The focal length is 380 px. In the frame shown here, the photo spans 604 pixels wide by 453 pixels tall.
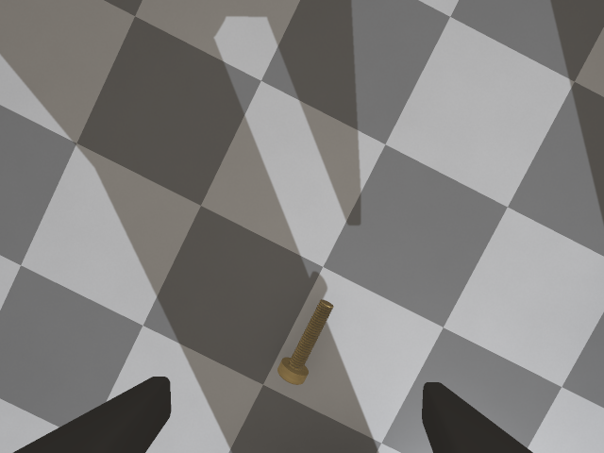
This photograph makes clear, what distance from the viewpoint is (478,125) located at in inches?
5.43

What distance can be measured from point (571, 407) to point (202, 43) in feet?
0.662

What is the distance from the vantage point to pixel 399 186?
0.142 m

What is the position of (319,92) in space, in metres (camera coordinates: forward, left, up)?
(0.143, -0.007, 0.051)

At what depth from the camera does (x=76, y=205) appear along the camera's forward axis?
153 mm

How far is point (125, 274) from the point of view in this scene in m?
0.153

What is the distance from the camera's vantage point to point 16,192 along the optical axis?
155mm

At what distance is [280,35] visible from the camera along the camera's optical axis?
0.468 feet

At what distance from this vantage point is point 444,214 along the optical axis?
14.1cm

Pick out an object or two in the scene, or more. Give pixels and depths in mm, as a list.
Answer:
- bolt (296, 364): 141 mm

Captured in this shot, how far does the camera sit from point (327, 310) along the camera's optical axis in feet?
0.455

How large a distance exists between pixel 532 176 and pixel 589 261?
40mm

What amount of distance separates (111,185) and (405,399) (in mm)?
142

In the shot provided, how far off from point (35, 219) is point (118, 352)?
61 millimetres

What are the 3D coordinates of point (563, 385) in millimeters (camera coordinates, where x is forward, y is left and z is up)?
(141, -104, -63)
